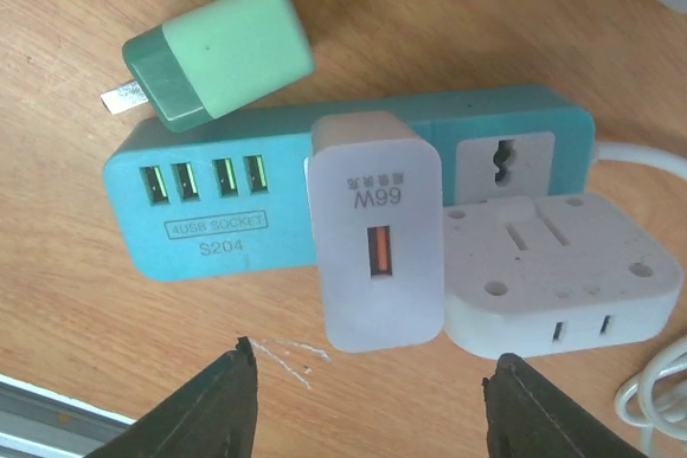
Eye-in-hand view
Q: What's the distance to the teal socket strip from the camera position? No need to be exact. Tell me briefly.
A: The depth of the teal socket strip is 0.15 meters.
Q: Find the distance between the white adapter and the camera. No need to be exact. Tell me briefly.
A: The z-distance from the camera to the white adapter is 0.12 meters.
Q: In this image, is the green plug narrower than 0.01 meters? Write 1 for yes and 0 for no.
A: 0
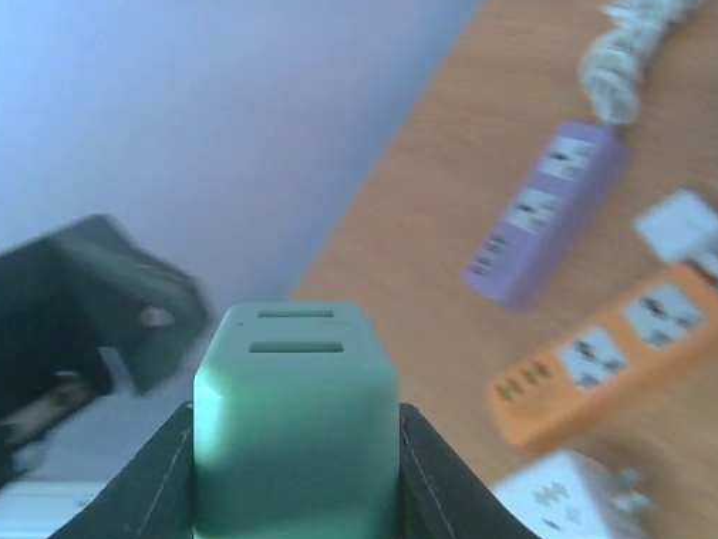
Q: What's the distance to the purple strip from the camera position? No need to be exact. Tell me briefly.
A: The depth of the purple strip is 0.43 meters.
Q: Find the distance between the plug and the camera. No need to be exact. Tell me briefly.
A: The z-distance from the camera to the plug is 0.35 meters.
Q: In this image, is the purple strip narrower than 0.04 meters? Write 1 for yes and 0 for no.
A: 0
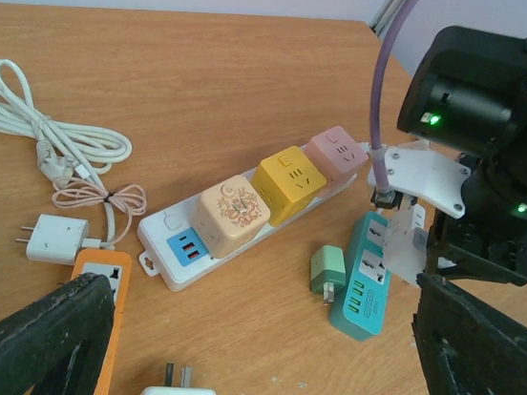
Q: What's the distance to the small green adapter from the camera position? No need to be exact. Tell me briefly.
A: The depth of the small green adapter is 0.41 meters.
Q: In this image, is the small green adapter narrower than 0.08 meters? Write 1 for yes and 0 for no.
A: 1
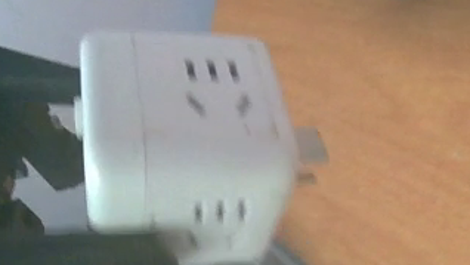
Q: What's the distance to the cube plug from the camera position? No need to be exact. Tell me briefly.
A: The depth of the cube plug is 0.15 meters.
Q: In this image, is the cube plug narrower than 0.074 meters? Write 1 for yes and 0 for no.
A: 1
